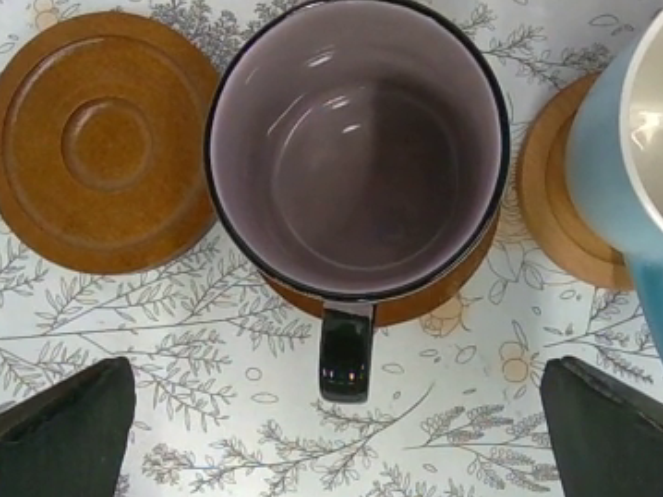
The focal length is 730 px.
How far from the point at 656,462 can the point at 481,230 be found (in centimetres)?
11.7

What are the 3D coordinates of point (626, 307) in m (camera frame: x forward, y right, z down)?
(0.294, 0.121, 0.024)

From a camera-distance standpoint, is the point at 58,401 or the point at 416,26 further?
the point at 416,26

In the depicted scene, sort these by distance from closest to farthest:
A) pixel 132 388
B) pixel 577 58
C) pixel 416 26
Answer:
pixel 132 388 → pixel 416 26 → pixel 577 58

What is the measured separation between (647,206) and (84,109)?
0.744 feet

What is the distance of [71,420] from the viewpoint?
11.5 cm

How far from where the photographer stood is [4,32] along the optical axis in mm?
319

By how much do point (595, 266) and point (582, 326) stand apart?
1.00 inches

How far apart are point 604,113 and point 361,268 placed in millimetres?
113

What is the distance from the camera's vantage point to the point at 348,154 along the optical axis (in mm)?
293

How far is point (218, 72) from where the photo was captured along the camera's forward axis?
310 millimetres

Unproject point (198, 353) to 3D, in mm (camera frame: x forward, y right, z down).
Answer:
(309, -57, 45)

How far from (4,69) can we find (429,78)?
180mm

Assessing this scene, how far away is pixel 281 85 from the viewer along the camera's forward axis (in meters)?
0.251

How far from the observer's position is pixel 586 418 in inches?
4.80

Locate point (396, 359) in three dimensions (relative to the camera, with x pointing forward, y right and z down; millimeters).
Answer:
(301, 27, 47)

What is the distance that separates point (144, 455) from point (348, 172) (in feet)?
0.490

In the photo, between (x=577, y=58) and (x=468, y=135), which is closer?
(x=468, y=135)

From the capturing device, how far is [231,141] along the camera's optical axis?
0.229m

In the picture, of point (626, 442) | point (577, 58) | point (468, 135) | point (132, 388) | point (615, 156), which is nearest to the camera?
point (626, 442)

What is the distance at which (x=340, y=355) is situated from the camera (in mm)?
218

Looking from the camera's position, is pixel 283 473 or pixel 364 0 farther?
pixel 283 473

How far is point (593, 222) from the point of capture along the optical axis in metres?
0.253
